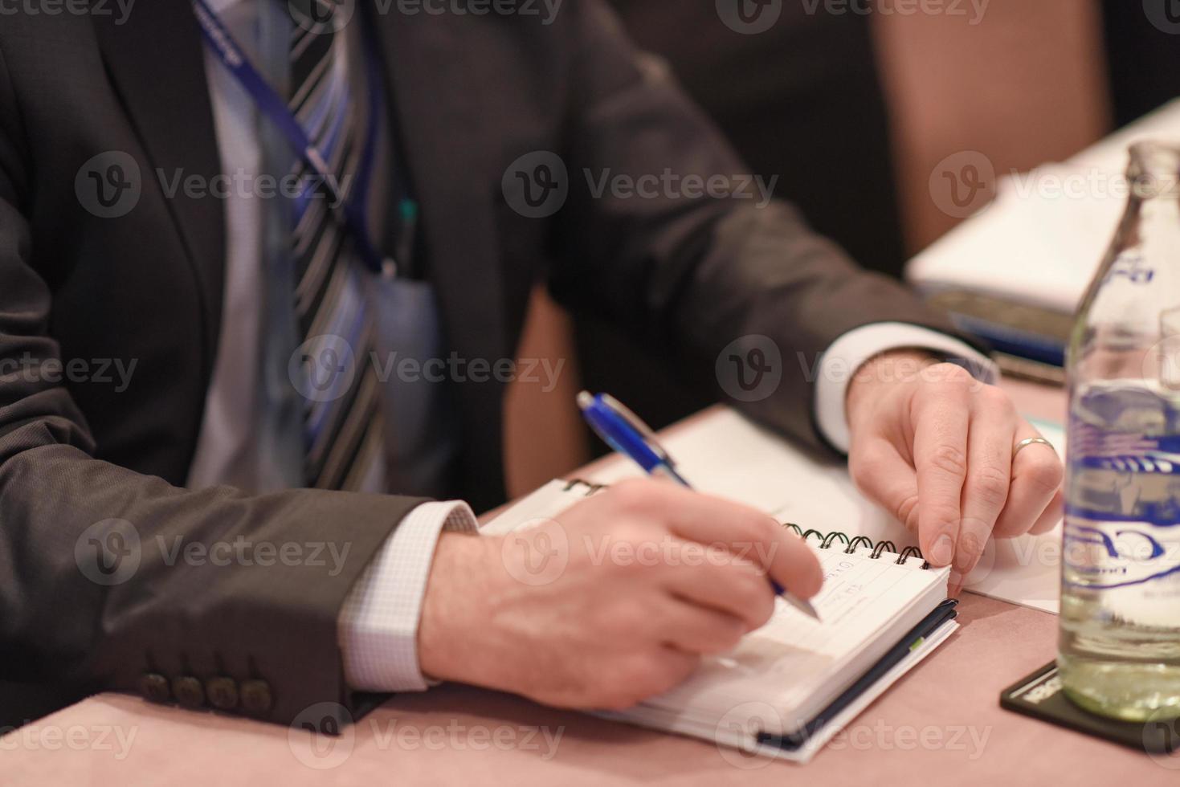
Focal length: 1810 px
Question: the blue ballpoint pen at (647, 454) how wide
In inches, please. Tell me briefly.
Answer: About 0.5 inches.

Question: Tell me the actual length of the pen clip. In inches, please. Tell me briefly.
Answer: About 1.5 inches, I think.

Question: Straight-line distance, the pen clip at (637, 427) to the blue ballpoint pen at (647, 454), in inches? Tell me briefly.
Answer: About 0.5 inches.

